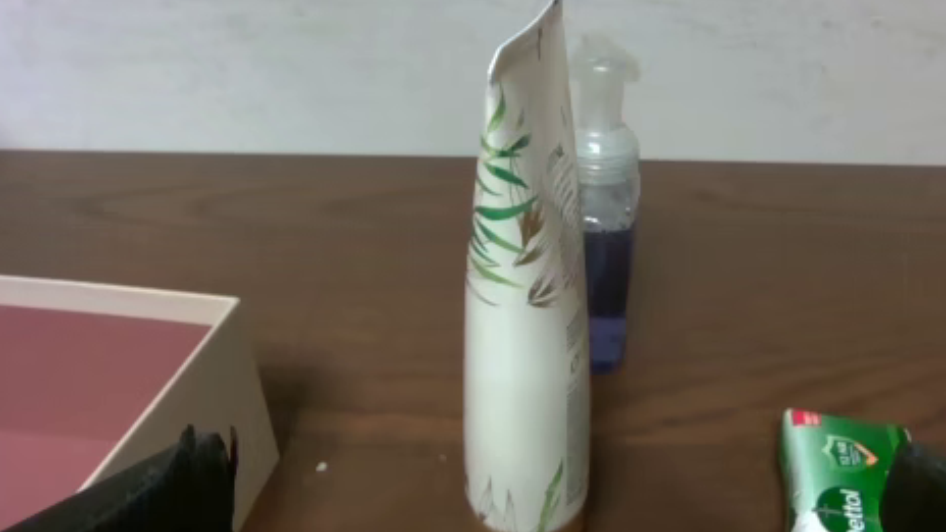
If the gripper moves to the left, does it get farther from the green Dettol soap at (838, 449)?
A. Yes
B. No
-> A
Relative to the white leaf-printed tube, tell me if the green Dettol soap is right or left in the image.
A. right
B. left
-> A
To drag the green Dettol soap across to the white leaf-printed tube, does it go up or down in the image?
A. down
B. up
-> B
